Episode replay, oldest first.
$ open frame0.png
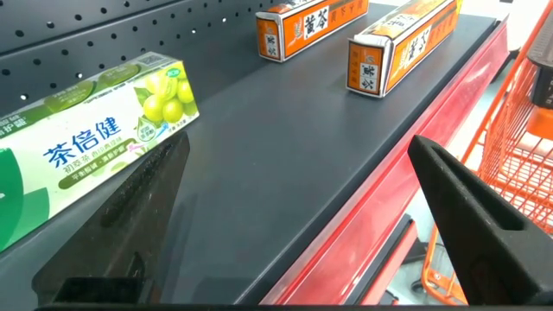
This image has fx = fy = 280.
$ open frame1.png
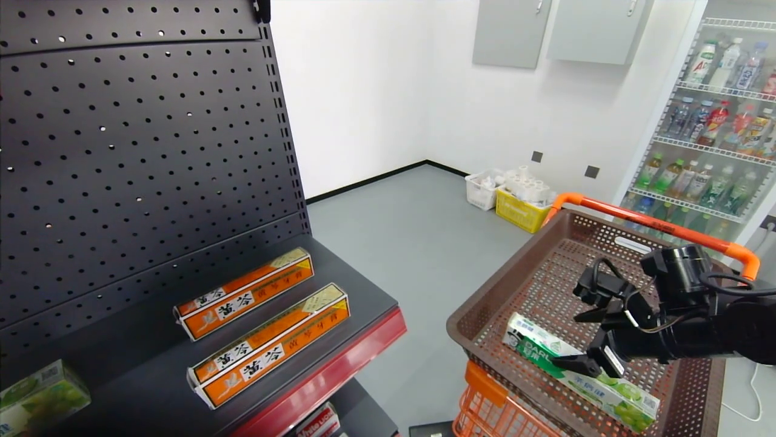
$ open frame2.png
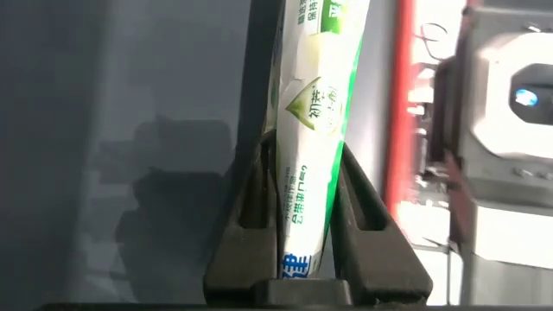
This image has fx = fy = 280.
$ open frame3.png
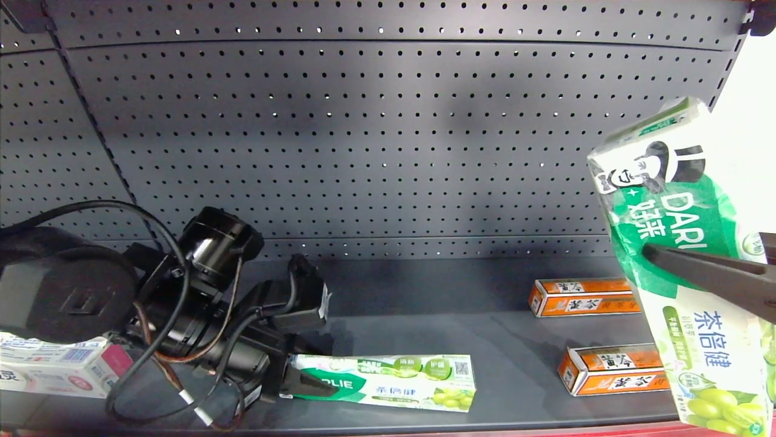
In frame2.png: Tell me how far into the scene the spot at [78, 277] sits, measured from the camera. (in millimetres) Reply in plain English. The spot at [78, 277] has a depth from the camera of 140 mm.
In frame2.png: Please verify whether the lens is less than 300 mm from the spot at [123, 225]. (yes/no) Yes.
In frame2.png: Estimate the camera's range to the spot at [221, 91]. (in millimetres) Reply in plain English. The range from the camera to the spot at [221, 91] is 145 mm.
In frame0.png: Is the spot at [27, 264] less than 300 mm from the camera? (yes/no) Yes.
